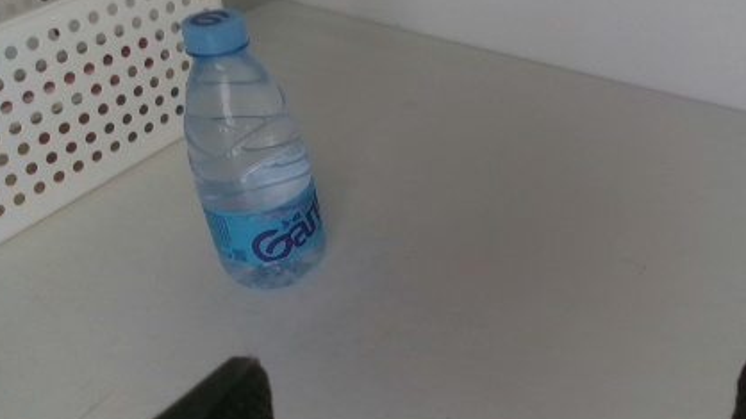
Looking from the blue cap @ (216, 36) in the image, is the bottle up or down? down
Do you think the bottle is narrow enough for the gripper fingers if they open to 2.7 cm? no
